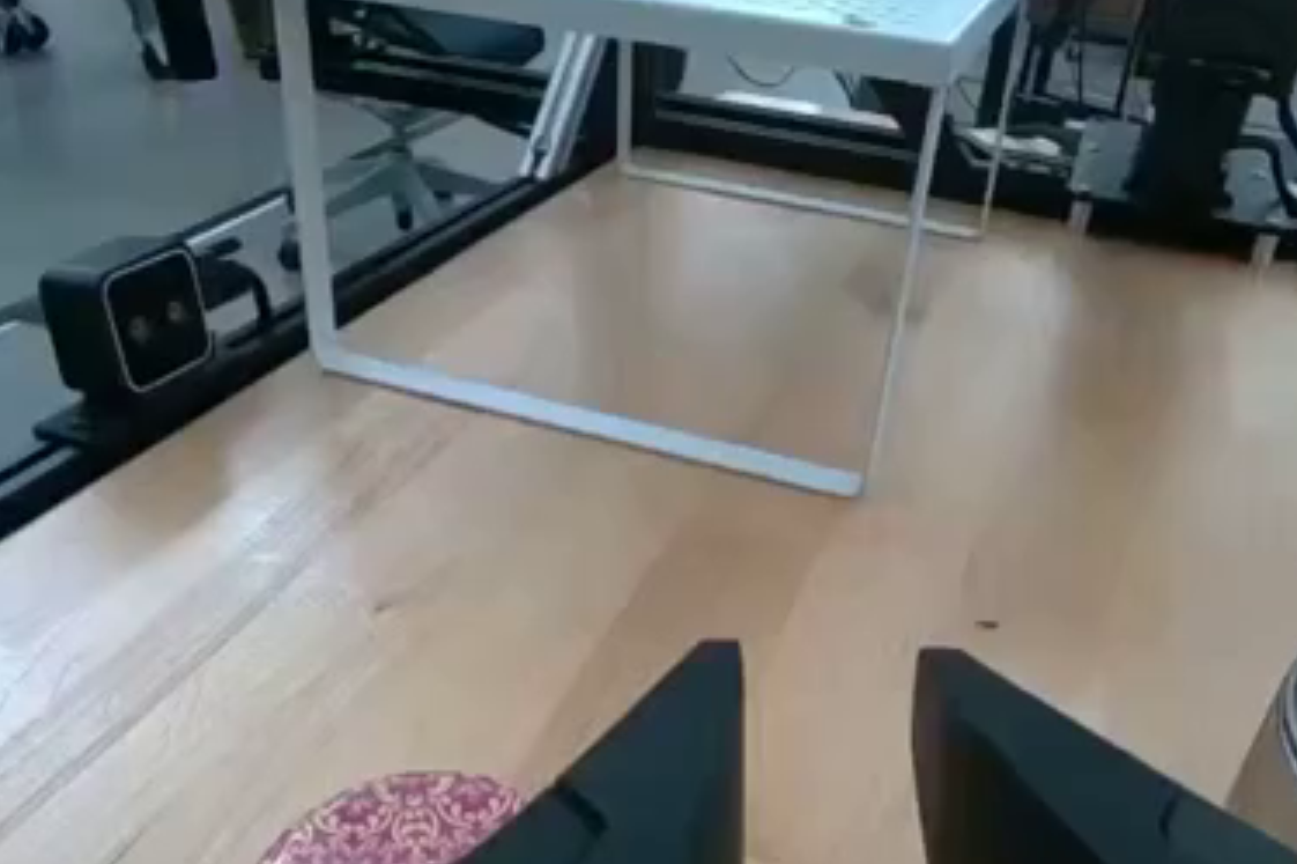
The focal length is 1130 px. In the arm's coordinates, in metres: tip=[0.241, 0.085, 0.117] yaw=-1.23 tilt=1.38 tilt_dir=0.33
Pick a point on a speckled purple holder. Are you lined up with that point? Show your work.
Speckled purple holder: pixel (397, 827)
Going straight down, the gripper lands: below the image
Gap right in the image ≈ -0.066 m
Gap up in the image ≈ 0.064 m
Image right, in the arm's axes = (cos(yaw), sin(yaw)) = (cos(-1.23), sin(-1.23)) = (0.334, -0.942)
Image up, in the arm's axes = (-sin(yaw), cos(yaw)) = (0.942, 0.334)
Move = gap right * image right + gap up * image up = -0.066 * (0.334, -0.942) + 0.064 * (0.942, 0.334) = (0.038, 0.084) m
New position = tip + move = (0.241, 0.085) + (0.038, 0.084) = (0.279, 0.169) m
Distance to move = sqrt(0.038^2 + 0.084^2) = 0.092 m
Lined up (within 0.02 m)? 0.092 >= 0.02, so no
